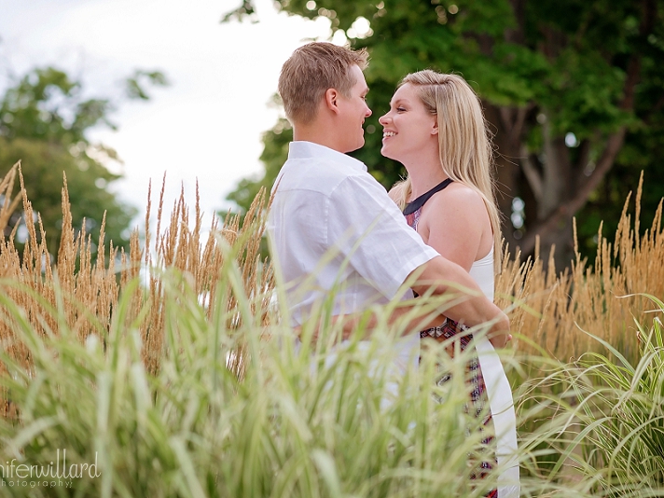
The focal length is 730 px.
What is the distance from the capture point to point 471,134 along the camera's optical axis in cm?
228

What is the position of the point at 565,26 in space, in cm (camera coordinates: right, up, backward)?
(314, 299, -980)

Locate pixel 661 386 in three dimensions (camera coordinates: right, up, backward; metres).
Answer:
(0.92, -0.38, -2.03)

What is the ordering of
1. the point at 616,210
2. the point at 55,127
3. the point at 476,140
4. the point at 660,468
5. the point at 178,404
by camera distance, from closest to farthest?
1. the point at 178,404
2. the point at 660,468
3. the point at 476,140
4. the point at 616,210
5. the point at 55,127

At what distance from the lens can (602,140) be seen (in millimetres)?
10969

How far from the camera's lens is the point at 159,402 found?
1225 mm

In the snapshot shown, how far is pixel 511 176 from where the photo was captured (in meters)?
10.3

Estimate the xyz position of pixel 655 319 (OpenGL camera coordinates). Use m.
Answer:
(0.96, -0.21, -2.17)

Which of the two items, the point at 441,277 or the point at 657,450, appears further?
the point at 657,450

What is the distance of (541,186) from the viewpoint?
1168cm

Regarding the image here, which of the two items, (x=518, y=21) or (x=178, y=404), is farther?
(x=518, y=21)

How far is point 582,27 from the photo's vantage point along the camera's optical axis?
385 inches

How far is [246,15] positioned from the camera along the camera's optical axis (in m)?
8.56

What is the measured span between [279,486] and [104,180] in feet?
65.8

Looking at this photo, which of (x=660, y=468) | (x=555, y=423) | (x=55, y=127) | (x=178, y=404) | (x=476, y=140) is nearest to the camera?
(x=178, y=404)

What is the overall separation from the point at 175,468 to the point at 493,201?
1549 millimetres

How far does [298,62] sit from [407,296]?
2.24 ft

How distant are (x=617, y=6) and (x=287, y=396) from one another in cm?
990

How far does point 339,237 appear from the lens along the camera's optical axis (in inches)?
68.9

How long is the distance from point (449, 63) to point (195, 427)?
7.97 metres

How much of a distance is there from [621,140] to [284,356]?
1012 centimetres

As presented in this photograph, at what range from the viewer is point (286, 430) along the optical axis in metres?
1.19
